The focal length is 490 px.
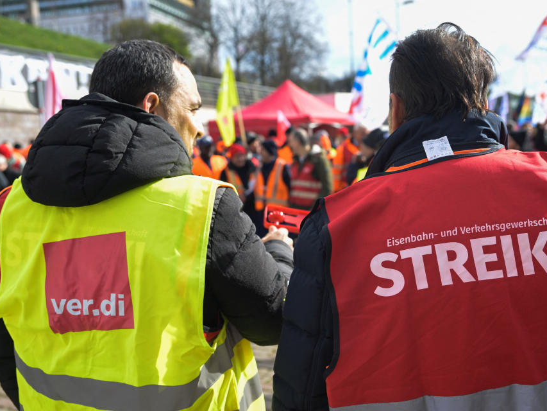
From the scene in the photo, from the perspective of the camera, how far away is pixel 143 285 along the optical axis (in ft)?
4.19

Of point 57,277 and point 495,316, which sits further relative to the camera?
point 57,277

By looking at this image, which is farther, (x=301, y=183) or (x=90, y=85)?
(x=301, y=183)

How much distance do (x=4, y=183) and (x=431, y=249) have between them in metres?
7.28

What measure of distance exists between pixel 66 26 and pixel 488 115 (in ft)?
217

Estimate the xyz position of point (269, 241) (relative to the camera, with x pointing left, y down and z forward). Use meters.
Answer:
(0.01, 0.13, 1.79)

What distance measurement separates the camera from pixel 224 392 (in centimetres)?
142

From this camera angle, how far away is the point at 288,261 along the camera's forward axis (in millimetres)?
1679

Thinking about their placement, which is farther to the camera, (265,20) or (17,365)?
(265,20)

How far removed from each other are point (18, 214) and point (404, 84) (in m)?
1.16

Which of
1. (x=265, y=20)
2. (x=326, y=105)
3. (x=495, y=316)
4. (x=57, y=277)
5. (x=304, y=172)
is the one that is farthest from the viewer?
(x=265, y=20)

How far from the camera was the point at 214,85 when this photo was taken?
95.7ft

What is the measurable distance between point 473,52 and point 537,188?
403mm

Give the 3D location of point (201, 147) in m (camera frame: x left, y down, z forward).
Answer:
(1.16, -0.94, 7.99)

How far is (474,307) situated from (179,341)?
2.39ft

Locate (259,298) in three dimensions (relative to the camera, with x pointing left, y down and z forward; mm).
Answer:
(40, 265, 1403)

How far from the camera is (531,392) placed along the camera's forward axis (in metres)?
1.13

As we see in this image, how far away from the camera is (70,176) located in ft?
4.17

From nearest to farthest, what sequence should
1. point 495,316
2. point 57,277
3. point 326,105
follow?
point 495,316
point 57,277
point 326,105

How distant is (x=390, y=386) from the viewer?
1.16 m

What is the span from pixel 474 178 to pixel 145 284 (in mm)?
859

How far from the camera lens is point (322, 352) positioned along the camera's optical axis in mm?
1206

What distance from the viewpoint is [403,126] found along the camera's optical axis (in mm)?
1290
